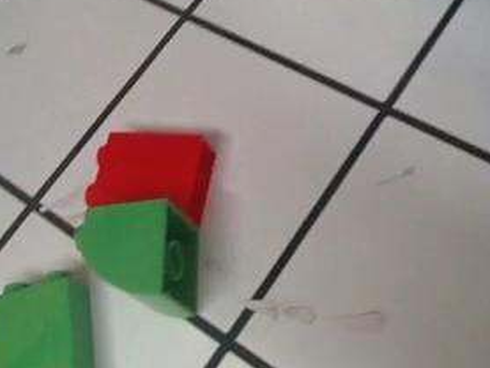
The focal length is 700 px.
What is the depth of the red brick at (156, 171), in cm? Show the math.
Real span ≈ 4.4 cm
Edge pixels: (95, 159), (211, 182)
Span in pixels = √((211 - 95)² + (182 - 159)²) = 118 px
Depth = focal length × real span / span in pixels = 700 × 4.4 / 118 = 26.1 cm
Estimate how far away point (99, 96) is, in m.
0.29
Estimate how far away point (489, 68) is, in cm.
25.7
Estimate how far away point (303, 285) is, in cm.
23.4
